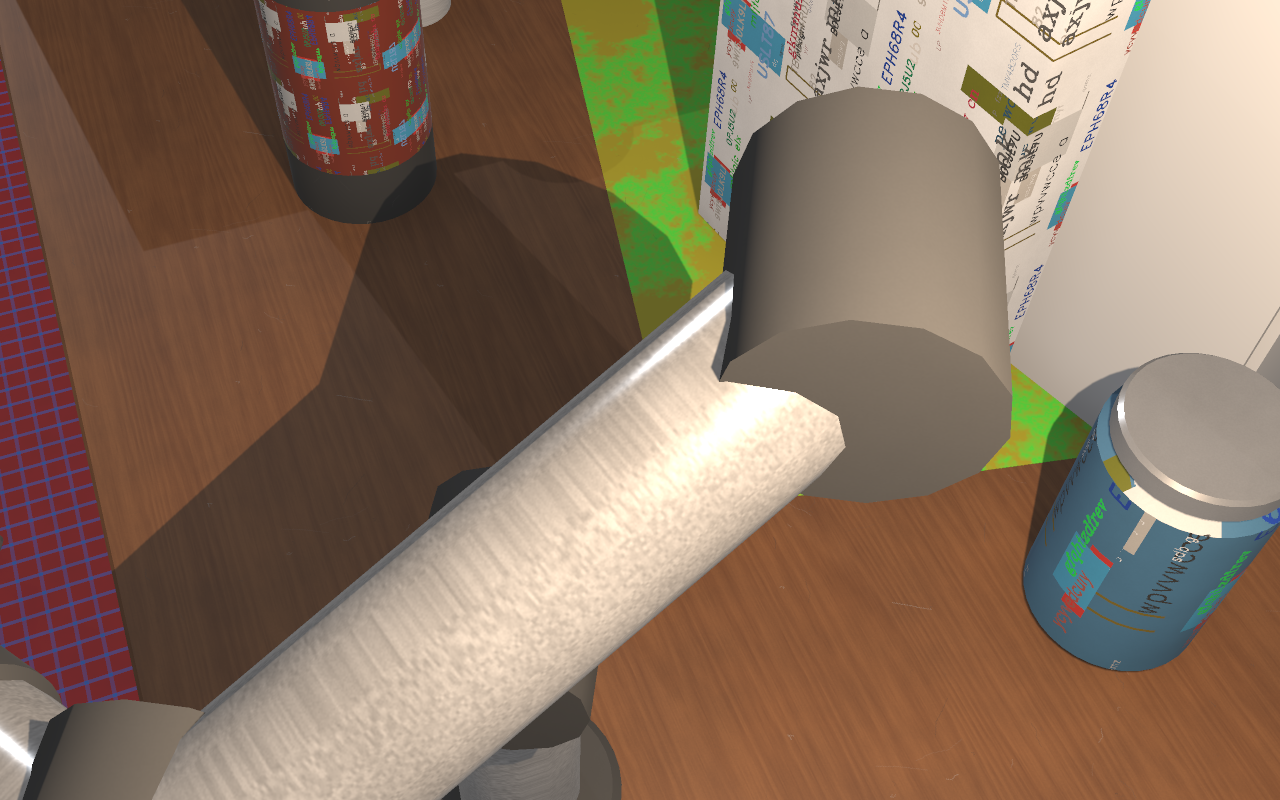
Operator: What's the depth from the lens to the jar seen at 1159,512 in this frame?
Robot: 583 millimetres
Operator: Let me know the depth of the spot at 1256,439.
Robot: 585 millimetres
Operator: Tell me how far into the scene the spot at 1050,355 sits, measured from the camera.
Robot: 768 millimetres
